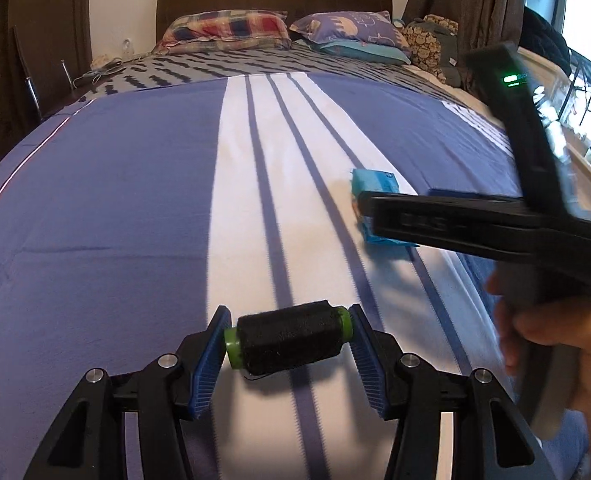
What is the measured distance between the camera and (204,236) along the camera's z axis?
0.19 metres

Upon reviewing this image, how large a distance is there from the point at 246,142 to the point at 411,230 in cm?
24.2

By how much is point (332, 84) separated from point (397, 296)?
54.2 centimetres

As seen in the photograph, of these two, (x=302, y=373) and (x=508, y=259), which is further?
(x=302, y=373)

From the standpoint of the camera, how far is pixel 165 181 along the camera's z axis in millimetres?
230

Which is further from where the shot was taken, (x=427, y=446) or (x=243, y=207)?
(x=243, y=207)

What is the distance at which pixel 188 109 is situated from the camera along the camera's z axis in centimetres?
37.3

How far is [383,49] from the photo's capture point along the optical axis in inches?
42.31

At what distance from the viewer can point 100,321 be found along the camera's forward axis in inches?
5.04

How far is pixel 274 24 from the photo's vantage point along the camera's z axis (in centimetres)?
92.2

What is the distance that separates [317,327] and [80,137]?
0.48 m

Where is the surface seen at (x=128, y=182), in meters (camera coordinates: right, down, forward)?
(-0.172, -0.061, 0.226)

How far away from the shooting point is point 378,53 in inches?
42.11

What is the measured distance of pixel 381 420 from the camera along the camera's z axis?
0.11 m

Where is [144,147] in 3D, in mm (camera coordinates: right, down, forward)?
(-190, -118, 276)

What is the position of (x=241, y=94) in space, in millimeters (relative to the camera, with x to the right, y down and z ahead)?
(-102, -277, 433)

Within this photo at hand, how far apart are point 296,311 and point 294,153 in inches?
8.34

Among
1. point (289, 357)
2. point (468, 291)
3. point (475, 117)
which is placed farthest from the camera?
point (475, 117)

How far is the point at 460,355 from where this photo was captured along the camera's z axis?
0.13 m

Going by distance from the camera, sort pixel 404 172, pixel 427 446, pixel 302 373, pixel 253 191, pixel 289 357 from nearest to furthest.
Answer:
pixel 427 446 → pixel 289 357 → pixel 302 373 → pixel 253 191 → pixel 404 172

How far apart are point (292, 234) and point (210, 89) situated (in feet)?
1.46

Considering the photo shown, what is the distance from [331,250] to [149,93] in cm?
56.7
